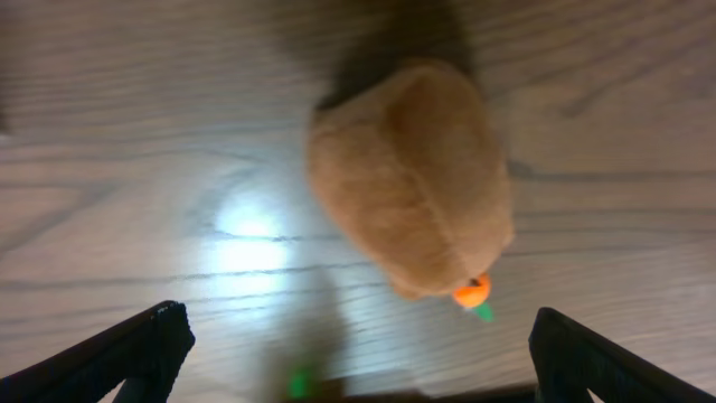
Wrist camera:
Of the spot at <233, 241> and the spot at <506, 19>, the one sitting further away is the spot at <233, 241>.
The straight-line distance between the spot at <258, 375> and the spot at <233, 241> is 10.6 cm.
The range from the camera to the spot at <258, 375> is 25.5 cm.
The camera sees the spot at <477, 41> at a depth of 18.7 cm.
